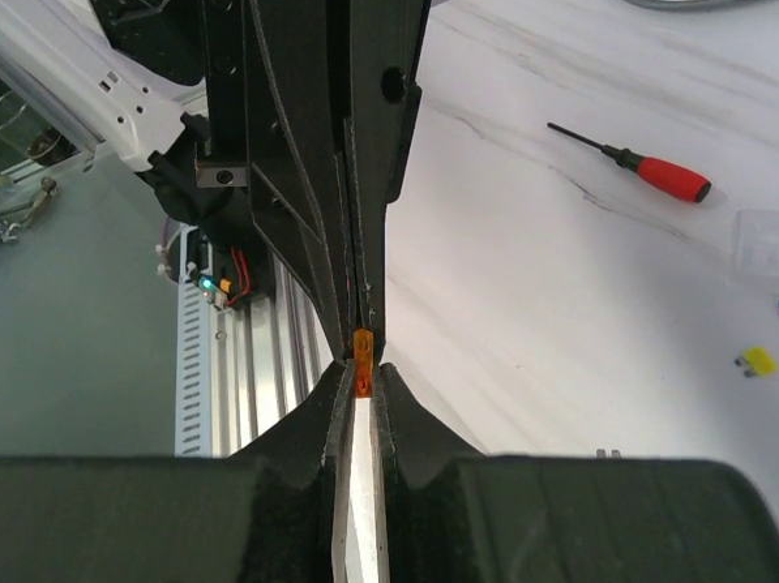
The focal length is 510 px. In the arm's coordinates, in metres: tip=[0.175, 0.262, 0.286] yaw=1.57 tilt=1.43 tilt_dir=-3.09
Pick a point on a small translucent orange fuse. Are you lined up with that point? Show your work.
Small translucent orange fuse: pixel (363, 338)
Spot straight below the gripper: (352, 371)
Offset right in the image ≈ 0.006 m
Offset up in the image ≈ 0.006 m
Image right, in the arm's axes = (cos(yaw), sin(yaw)) = (cos(1.57), sin(1.57)) = (0.001, 1.000)
Image up, in the arm's axes = (-sin(yaw), cos(yaw)) = (-1.000, 0.001)
Move = offset right × image right + offset up × image up = 0.006 × (0.001, 1.000) + 0.006 × (-1.000, 0.001) = (-0.006, 0.006) m
Target = tip + move = (0.175, 0.262) + (-0.006, 0.006) = (0.169, 0.268) m
Distance to move = √((-0.006)² + 0.006²) = 0.008 m
Lined up (within 0.02 m)? 0.008 < 0.02, so yes
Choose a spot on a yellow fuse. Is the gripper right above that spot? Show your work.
Yellow fuse: pixel (757, 361)
Spot straight below the gripper: (352, 371)
Offset right in the image ≈ 0.205 m
Offset up in the image ≈ 0.092 m
Image right, in the arm's axes = (cos(yaw), sin(yaw)) = (cos(1.57), sin(1.57)) = (0.001, 1.000)
Image up, in the arm's axes = (-sin(yaw), cos(yaw)) = (-1.000, 0.001)
Move = offset right × image right + offset up × image up = 0.205 × (0.001, 1.000) + 0.092 × (-1.000, 0.001) = (-0.092, 0.205) m
Target = tip + move = (0.175, 0.262) + (-0.092, 0.205) = (0.083, 0.467) m
Distance to move = √((-0.092)² + 0.205²) = 0.225 m
Lined up (within 0.02 m)? 0.225 ≥ 0.02, so no
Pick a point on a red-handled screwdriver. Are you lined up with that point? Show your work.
Red-handled screwdriver: pixel (668, 176)
Spot straight below the gripper: (352, 371)
Offset right in the image ≈ 0.188 m
Offset up in the image ≈ 0.253 m
Image right, in the arm's axes = (cos(yaw), sin(yaw)) = (cos(1.57), sin(1.57)) = (0.001, 1.000)
Image up, in the arm's axes = (-sin(yaw), cos(yaw)) = (-1.000, 0.001)
Move = offset right × image right + offset up × image up = 0.188 × (0.001, 1.000) + 0.253 × (-1.000, 0.001) = (-0.253, 0.188) m
Target = tip + move = (0.175, 0.262) + (-0.253, 0.188) = (-0.078, 0.450) m
Distance to move = √((-0.253)² + 0.188²) = 0.315 m
Lined up (within 0.02 m)? 0.315 ≥ 0.02, so no
